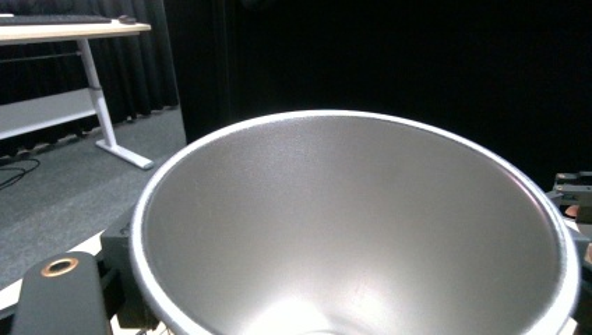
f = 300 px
Find the distance between the point at (25, 70) and the camera.
1) 1.58 m
2) 3.18 m
3) 0.39 m
4) 0.79 m
1
Now determine: the point at (115, 122) or the point at (201, 131), which is farther from the camera?
1) the point at (115, 122)
2) the point at (201, 131)
1
Find the distance between the point at (112, 200) and the camera.
1) 0.85 m
2) 1.45 m
3) 2.46 m
2
Are the camera and the point at (221, 49) separated by more than 3 m?
1) Yes
2) No
2
Is the camera more than 1.2 m away from the point at (104, 70)?
1) Yes
2) No
1
